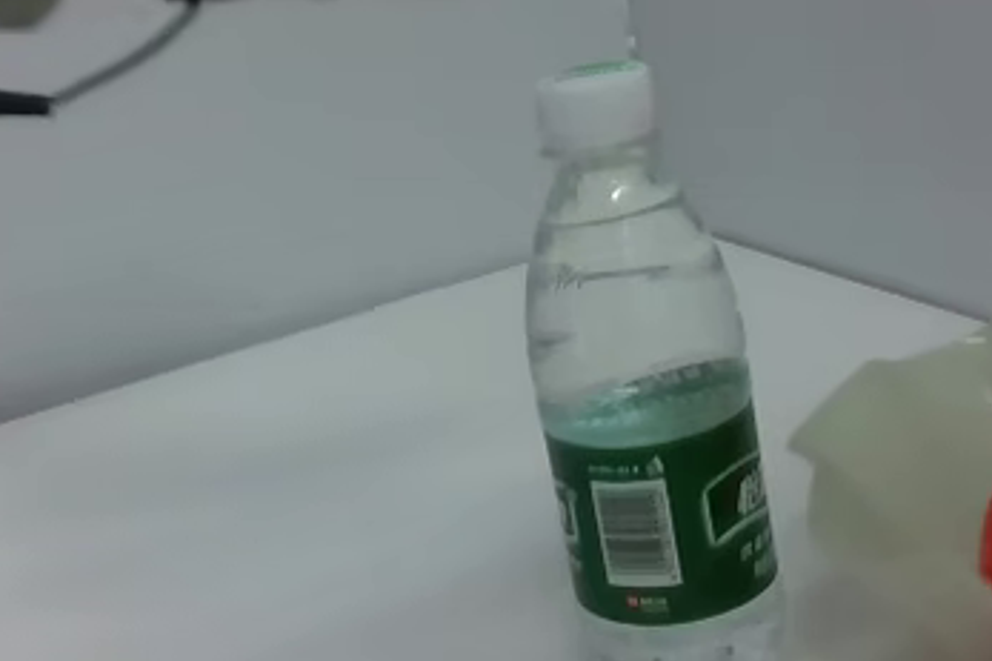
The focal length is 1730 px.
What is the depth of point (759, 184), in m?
0.885
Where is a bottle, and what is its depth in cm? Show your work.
Location: (636, 341)
Opposite edges: (537, 403), (743, 369)
Size in the image = √((743 - 537)² + (403 - 369)²) = 209 px
True size ≈ 5.7 cm
Distance from the camera = focal length × true size / size in the image = 1730 × 5.7 / 209 = 47.2 cm
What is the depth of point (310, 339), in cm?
90.5
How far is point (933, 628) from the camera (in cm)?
50.6
